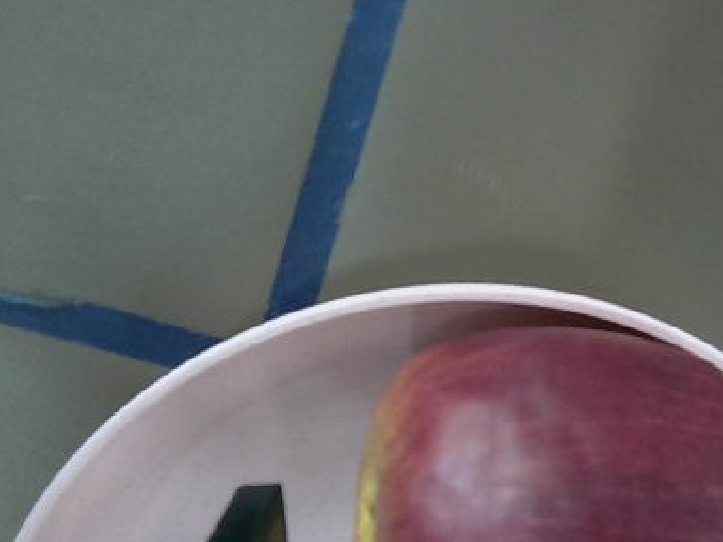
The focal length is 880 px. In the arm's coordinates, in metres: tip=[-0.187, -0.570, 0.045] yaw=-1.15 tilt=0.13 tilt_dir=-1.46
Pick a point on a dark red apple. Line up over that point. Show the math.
Dark red apple: pixel (575, 535)
Where the gripper would land: (547, 509)
Gap right in the picture ~ 0.001 m
Gap up in the picture ~ 0.009 m (measured in the arm's xy plane; from this camera angle, the point appears below the landing spot)
Picture right, in the arm's axes = (cos(yaw), sin(yaw)) = (cos(-1.15), sin(-1.15)) = (0.408, -0.913)
Picture up, in the arm's axes = (-sin(yaw), cos(yaw)) = (0.913, 0.408)
Move = gap right * picture right + gap up * picture up = 0.001 * (0.408, -0.913) + 0.009 * (0.913, 0.408) = (0.009, 0.003) m
Target = tip + move = (-0.187, -0.570) + (0.009, 0.003) = (-0.178, -0.567) m
Length of the move = sqrt(0.009**2 + 0.003**2) = 0.009 m
Lined up before moving (within 0.02 m)? 0.009 < 0.02, so yes
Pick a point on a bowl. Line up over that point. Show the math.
Bowl: pixel (273, 403)
Where the gripper would land: (547, 509)
Gap right in the picture ~ -0.051 m
Gap up in the picture ~ 0.011 m
Picture right, in the arm's axes = (cos(yaw), sin(yaw)) = (cos(-1.15), sin(-1.15)) = (0.408, -0.913)
Picture up, in the arm's axes = (-sin(yaw), cos(yaw)) = (0.913, 0.408)
Move = gap right * picture right + gap up * picture up = -0.051 * (0.408, -0.913) + 0.011 * (0.913, 0.408) = (-0.011, 0.051) m
Target = tip + move = (-0.187, -0.570) + (-0.011, 0.051) = (-0.198, -0.519) m
Length of the move = sqrt((-0.011)**2 + 0.051**2) = 0.052 m
Lined up before moving (within 0.02 m)? 0.052 >= 0.02, so no
